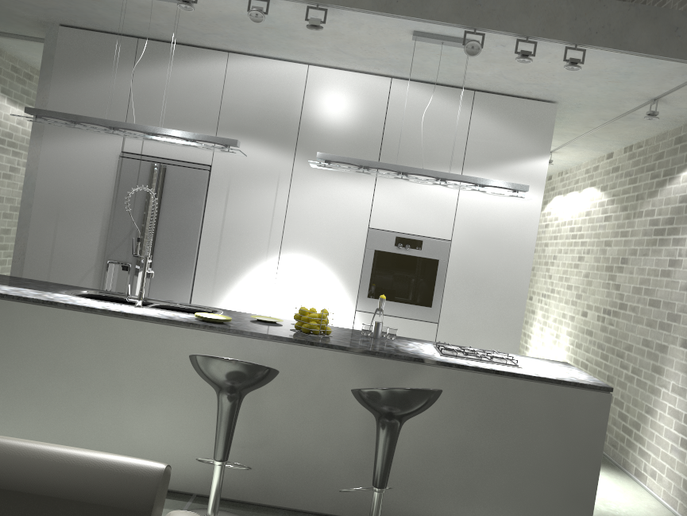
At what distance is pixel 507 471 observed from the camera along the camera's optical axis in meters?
3.98

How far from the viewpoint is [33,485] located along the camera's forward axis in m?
2.32

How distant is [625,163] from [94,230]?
5.15 meters

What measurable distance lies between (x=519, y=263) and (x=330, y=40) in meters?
2.37

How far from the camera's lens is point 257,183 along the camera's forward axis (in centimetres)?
589

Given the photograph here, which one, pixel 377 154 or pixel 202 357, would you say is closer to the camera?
pixel 202 357

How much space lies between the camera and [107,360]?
4026 millimetres

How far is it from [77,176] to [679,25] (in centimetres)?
465

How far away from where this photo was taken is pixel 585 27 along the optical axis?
14.2 feet

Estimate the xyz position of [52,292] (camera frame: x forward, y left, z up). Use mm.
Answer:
(4372, 1784, -215)

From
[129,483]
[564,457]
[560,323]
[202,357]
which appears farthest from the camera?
[560,323]

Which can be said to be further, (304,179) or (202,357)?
(304,179)

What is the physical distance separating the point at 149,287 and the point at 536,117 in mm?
3512

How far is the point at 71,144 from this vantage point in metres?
5.93

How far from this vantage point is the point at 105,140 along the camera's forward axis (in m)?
5.92

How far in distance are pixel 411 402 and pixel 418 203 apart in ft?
9.16

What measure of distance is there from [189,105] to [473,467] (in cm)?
371

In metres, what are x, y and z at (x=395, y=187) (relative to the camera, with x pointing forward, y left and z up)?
(5.86, -0.43, 0.59)

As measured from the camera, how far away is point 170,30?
5.58m

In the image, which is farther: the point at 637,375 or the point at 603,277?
the point at 603,277

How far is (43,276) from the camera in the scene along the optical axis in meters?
5.95

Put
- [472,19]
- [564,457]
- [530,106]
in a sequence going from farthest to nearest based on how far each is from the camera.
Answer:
[530,106], [472,19], [564,457]

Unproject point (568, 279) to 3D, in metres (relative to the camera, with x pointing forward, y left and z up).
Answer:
(8.45, -2.72, -0.26)
